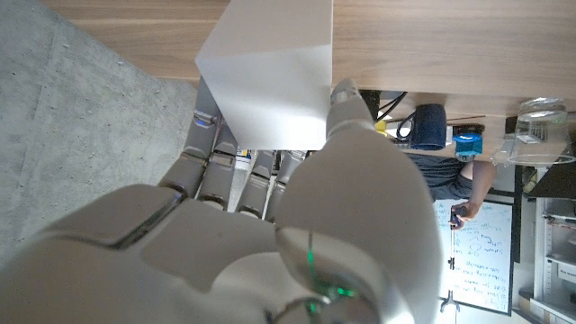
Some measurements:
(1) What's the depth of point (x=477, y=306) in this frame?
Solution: about 1581 millimeters
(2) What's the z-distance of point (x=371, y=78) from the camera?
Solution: about 365 millimeters
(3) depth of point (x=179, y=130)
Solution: about 619 millimeters
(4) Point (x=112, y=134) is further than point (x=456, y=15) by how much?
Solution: about 207 millimeters
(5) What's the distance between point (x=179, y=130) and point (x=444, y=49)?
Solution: about 646 millimeters
